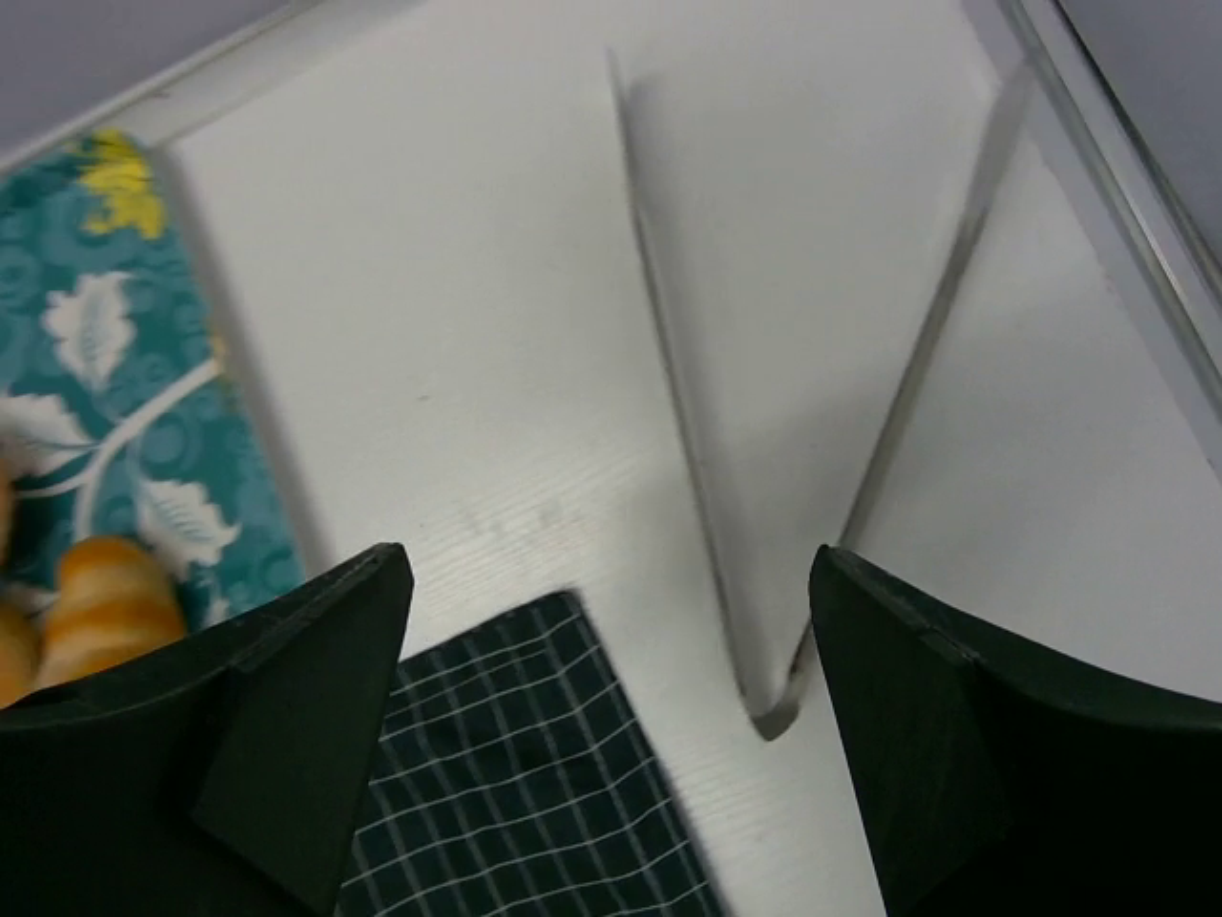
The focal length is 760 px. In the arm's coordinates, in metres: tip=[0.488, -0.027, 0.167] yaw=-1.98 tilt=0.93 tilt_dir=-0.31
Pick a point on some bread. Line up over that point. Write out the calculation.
Bread: at (117, 612)
Going straight down, the gripper lands at: (659, 531)
Offset right in the image ≈ -0.217 m
Offset up in the image ≈ -0.032 m
Image right, in the arm's axes = (cos(yaw), sin(yaw)) = (cos(-1.98), sin(-1.98)) = (-0.398, -0.917)
Image up, in the arm's axes = (-sin(yaw), cos(yaw)) = (0.917, -0.398)
Move = offset right × image right + offset up × image up = -0.217 × (-0.398, -0.917) + (-0.032) × (0.917, -0.398) = (0.057, 0.212) m
Goal = tip + move = (0.488, -0.027) + (0.057, 0.212) = (0.545, 0.185) m
Length of the move = √(0.057² + 0.212²) = 0.220 m
Already lined up (within 0.02 m)? 0.220 ≥ 0.02, so no
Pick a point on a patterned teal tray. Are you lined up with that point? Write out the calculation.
Patterned teal tray: at (128, 440)
Going straight down, the gripper lands at: (659, 531)
Offset right in the image ≈ -0.241 m
Offset up in the image ≈ 0.040 m
Image right, in the arm's axes = (cos(yaw), sin(yaw)) = (cos(-1.98), sin(-1.98)) = (-0.398, -0.917)
Image up, in the arm's axes = (-sin(yaw), cos(yaw)) = (0.917, -0.398)
Move = offset right × image right + offset up × image up = -0.241 × (-0.398, -0.917) + 0.040 × (0.917, -0.398) = (0.133, 0.205) m
Goal = tip + move = (0.488, -0.027) + (0.133, 0.205) = (0.621, 0.178) m
Length of the move = √(0.133² + 0.205²) = 0.244 m
Lined up (within 0.02 m)? 0.244 ≥ 0.02, so no
